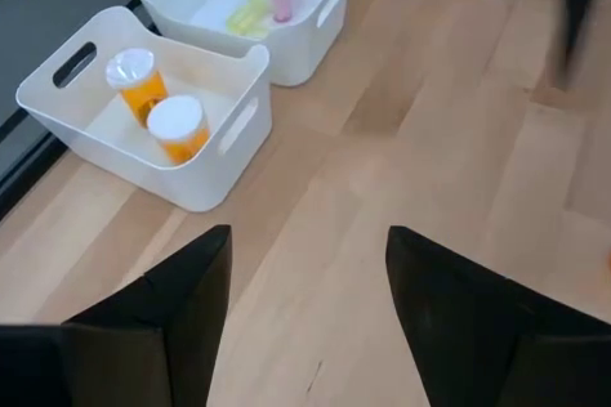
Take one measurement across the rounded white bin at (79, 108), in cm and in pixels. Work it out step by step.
Actual size ≈ 21.1 cm
Edge pixels: (61, 46), (259, 145)
Apparent size = √((259 - 61)² + (145 - 46)²) = 221 px
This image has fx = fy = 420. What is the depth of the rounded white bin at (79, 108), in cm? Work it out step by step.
Depth = focal length · actual size / apparent size = 420 · 21.1 / 221 = 40.1 cm
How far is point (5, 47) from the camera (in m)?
2.124
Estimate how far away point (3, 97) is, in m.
1.905
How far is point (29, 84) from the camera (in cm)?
36.3
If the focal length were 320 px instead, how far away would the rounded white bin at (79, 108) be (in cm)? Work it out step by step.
Depth = focal length · actual size / apparent size = 320 · 21.1 / 221 = 30.6 cm
